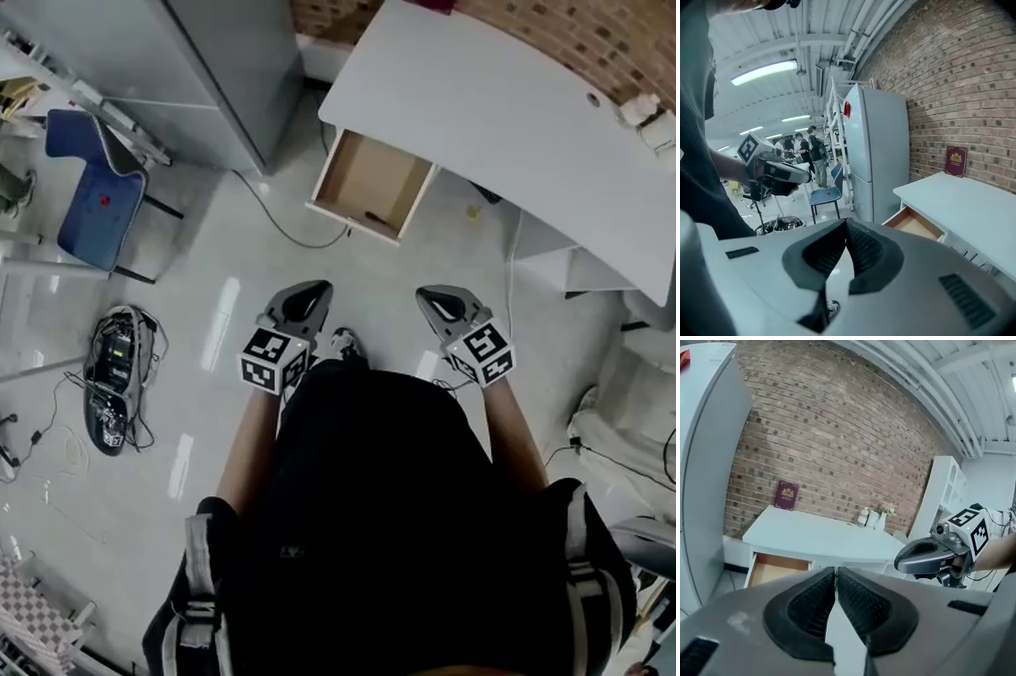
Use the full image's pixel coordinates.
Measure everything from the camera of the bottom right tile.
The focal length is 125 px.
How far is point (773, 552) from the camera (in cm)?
53.4
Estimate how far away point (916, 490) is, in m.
1.47
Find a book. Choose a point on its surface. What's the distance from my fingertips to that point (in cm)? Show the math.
Where the fingertips would meet: at (841, 565), depth ≈ 11.0 cm
Book: at (787, 494), depth ≈ 96.1 cm
Forward = object depth - fingertip depth = 96.1 - 11.0 = 85.1 cm
Right of the fingertips ≈ -37.2 cm
Down from the fingertips ≈ -15.7 cm
Distance = √(forward² + right² + down²) = √(85.1² + (-37.2)² + (-15.7)²) = 94.2 cm
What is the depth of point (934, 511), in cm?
130.7
